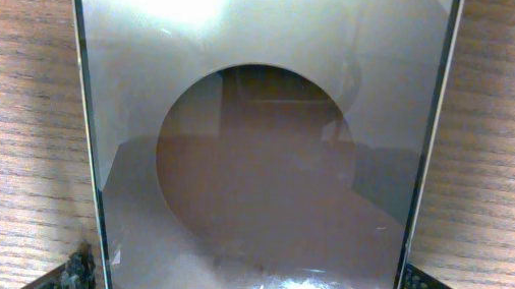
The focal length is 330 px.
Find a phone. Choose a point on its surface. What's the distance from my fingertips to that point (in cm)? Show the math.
Where the fingertips would meet: pixel (244, 281), depth: about 9.5 cm
Phone: pixel (264, 82), depth: about 7.5 cm
Forward = object depth - fingertip depth = 7.5 - 9.5 = -2.0 cm
Right of the fingertips: about 0.5 cm
Down from the fingertips: about -5.2 cm
Distance = sqrt(forward^2 + right^2 + down^2) = sqrt((-2.0)^2 + 0.5^2 + (-5.2)^2) = 5.6 cm
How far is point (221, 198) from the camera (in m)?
0.084
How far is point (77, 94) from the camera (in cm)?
8.1
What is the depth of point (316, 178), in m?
0.082
